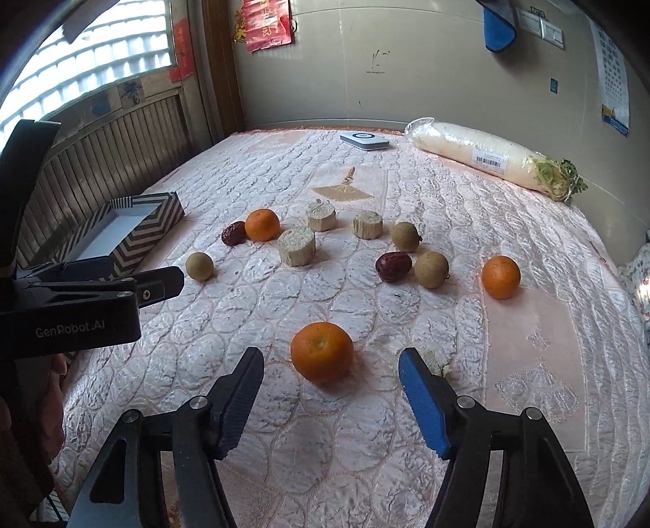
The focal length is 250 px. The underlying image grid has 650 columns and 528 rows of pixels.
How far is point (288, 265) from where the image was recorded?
8.06 inches

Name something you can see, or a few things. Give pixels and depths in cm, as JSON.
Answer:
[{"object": "brown round fruit", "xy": [199, 266], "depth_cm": 18.8}, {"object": "small pale scrap", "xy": [445, 369], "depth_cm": 11.8}, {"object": "orange", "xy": [322, 352], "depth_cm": 12.3}, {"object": "red date", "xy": [234, 232], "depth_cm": 22.1}, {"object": "wrapped white radish", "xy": [488, 159], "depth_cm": 29.8}]

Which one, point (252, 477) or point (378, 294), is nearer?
point (252, 477)

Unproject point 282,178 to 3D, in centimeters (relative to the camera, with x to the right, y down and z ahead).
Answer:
(-6.1, -15.3, 32.2)

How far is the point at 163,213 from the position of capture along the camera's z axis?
24.3 cm

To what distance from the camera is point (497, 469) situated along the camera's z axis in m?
0.087

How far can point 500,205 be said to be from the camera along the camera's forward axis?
0.259 m

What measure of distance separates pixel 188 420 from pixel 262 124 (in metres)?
0.924

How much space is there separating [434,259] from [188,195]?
0.356m

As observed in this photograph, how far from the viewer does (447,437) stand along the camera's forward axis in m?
0.060

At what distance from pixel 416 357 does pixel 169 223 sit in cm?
29.8

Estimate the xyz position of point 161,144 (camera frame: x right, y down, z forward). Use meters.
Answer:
(-0.456, -0.398, 0.492)

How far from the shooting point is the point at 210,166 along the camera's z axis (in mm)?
416

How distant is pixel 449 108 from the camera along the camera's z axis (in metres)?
0.524

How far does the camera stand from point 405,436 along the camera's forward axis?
0.111m

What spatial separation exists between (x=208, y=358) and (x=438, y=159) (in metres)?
0.432

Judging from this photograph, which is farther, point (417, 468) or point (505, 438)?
point (417, 468)

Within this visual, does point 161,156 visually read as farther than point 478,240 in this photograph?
Yes
